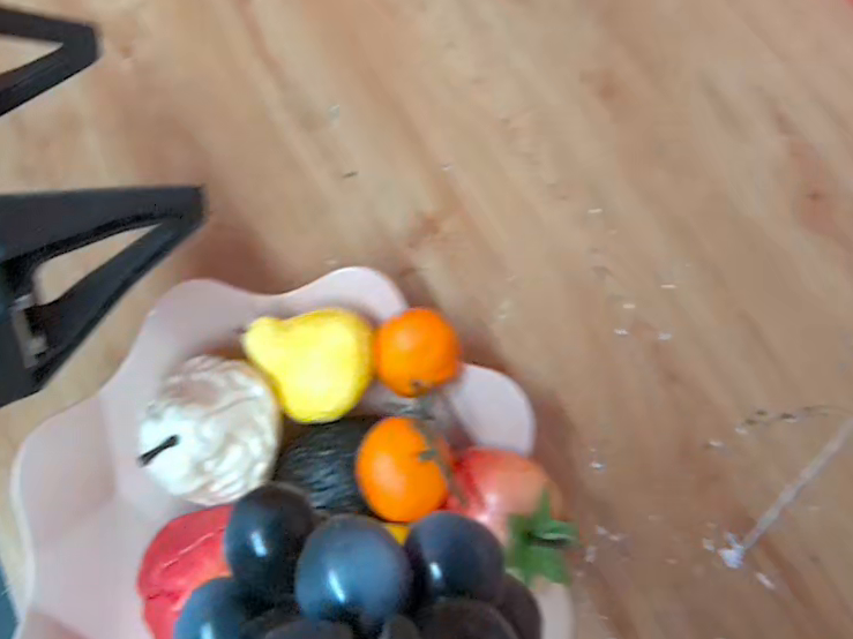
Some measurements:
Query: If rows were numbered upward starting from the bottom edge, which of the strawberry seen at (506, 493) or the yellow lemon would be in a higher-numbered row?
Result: the yellow lemon
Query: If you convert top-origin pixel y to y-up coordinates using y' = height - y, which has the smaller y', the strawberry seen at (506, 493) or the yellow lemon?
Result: the strawberry
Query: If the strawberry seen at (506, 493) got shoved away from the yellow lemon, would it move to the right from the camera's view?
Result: yes
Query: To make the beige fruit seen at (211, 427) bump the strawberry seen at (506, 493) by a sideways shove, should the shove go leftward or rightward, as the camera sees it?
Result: rightward
